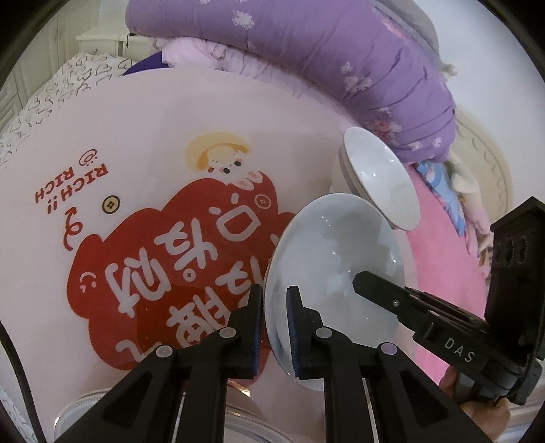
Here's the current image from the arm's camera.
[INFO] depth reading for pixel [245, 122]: 272 millimetres
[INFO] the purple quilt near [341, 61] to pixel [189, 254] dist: 527 millimetres
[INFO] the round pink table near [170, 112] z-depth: 226 millimetres
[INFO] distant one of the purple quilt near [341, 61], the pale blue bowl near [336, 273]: the purple quilt
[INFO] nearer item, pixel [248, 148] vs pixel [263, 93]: pixel [248, 148]
